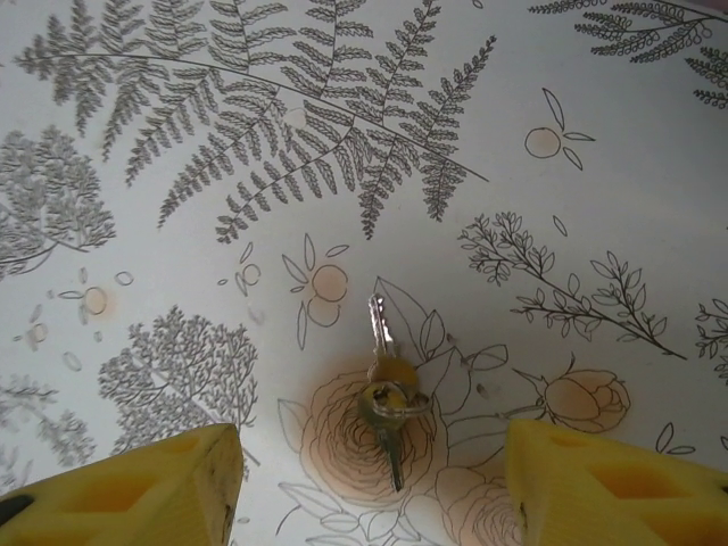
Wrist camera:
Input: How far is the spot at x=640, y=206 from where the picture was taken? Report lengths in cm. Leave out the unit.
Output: 10.6
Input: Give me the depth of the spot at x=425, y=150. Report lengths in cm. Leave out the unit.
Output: 11.9
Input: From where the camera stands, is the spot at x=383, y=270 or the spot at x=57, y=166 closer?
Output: spot at x=383, y=270
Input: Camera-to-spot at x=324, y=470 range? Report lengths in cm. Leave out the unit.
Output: 12.5
